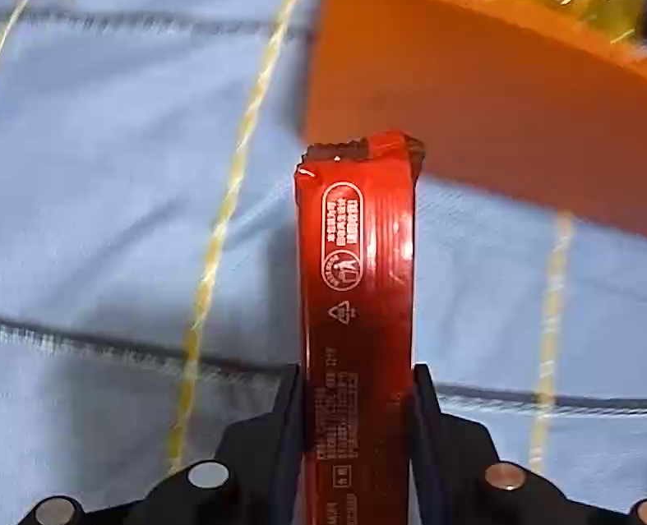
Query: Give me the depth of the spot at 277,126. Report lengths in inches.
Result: about 9.3 in
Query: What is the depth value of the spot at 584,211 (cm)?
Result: about 22.4 cm
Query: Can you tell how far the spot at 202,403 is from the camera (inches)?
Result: about 8.2 in
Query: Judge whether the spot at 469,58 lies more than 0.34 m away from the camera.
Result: no
